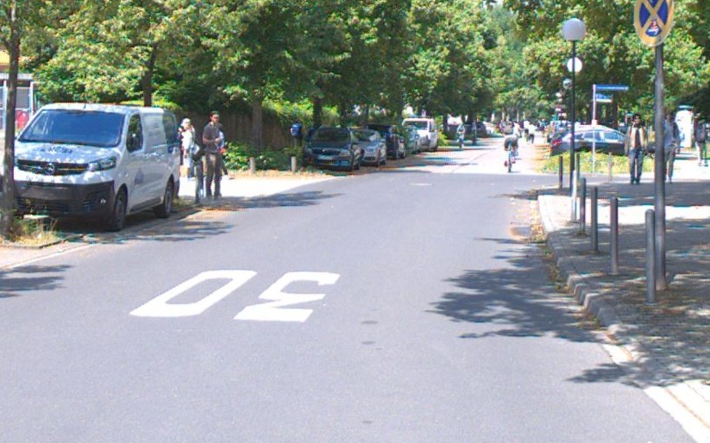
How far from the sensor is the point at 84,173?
69.2 ft

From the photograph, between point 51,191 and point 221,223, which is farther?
point 221,223

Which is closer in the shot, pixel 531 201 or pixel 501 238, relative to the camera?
pixel 501 238

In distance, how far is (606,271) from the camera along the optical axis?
48.1 feet

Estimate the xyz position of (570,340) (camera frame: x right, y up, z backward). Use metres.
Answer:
(1.60, -0.84, -10.40)

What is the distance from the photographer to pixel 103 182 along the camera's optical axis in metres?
21.3

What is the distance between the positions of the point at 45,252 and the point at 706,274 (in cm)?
822

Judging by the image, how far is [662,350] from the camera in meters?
9.93

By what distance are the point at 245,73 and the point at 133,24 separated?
17.2 m

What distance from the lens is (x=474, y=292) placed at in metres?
13.6

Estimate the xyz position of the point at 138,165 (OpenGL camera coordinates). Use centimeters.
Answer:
(-352, 88, -2263)

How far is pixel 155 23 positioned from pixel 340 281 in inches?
496

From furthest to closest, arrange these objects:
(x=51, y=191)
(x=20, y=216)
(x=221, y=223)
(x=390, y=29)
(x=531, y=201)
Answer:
(x=390, y=29) > (x=531, y=201) > (x=221, y=223) > (x=51, y=191) > (x=20, y=216)

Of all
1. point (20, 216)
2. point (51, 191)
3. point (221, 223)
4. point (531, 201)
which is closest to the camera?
point (20, 216)

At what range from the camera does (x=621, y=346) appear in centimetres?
1023

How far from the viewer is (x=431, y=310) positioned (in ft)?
39.4

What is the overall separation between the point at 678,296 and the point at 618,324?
4.11 ft

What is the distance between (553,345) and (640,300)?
208 cm

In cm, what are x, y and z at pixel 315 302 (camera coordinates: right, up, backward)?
(-35, -68, -1240)

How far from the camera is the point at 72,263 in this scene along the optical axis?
16149 mm

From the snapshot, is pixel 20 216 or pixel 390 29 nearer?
pixel 20 216

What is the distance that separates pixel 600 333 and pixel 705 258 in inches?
213

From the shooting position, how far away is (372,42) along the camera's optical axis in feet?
171
